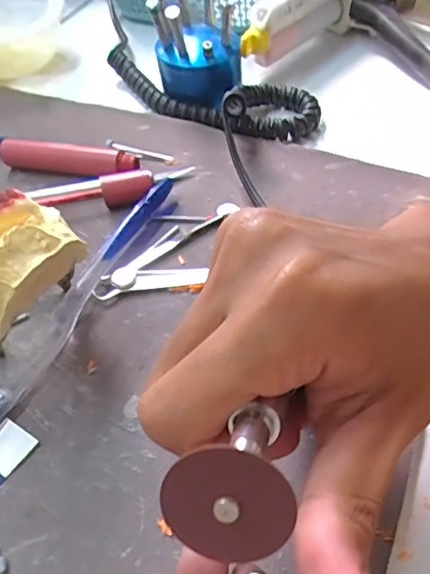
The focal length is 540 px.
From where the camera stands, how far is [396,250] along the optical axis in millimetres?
161

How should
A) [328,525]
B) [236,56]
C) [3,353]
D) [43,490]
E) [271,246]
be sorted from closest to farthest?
1. [328,525]
2. [271,246]
3. [43,490]
4. [3,353]
5. [236,56]

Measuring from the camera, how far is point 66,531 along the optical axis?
0.698 feet

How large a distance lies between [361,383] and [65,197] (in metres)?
0.254

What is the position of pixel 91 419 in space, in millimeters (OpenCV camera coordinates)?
(-54, 60, 245)

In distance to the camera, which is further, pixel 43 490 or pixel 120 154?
pixel 120 154

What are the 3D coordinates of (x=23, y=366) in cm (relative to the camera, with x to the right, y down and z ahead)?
(-9.1, 4.0, 26.9)

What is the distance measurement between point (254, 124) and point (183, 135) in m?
0.049

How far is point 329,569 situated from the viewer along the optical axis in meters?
0.101

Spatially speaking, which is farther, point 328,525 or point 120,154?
point 120,154

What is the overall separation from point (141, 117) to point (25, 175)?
9.2cm

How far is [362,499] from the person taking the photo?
0.383 feet

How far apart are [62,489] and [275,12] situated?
0.342 m

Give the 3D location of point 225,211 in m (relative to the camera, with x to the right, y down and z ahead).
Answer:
(0.008, -0.043, 0.328)

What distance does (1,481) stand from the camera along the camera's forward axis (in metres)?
0.230

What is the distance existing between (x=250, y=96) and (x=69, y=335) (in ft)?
0.707

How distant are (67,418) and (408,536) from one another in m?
0.156

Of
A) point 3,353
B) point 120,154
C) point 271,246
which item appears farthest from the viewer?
point 120,154

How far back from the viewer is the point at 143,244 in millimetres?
317

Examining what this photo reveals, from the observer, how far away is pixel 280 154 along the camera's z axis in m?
0.363

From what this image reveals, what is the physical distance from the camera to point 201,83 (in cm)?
40.0

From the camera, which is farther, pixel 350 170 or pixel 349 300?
pixel 350 170

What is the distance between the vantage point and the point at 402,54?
416 millimetres
